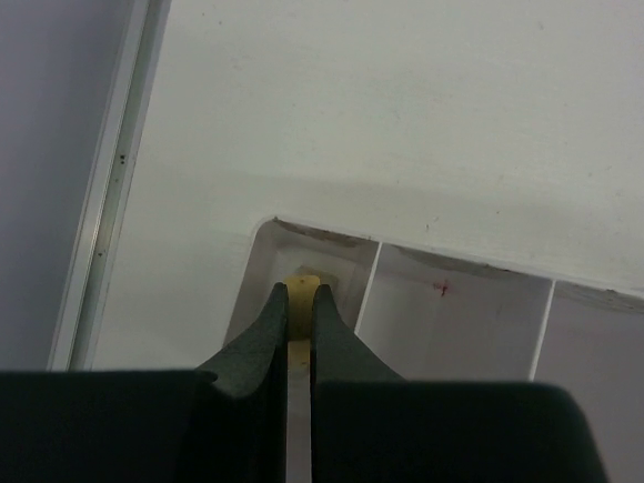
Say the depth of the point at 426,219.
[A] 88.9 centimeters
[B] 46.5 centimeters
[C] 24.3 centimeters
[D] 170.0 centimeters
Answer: C
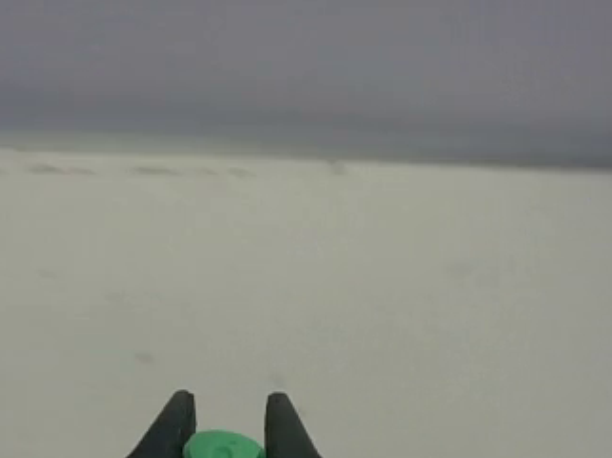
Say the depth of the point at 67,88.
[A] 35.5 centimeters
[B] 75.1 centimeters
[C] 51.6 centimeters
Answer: C
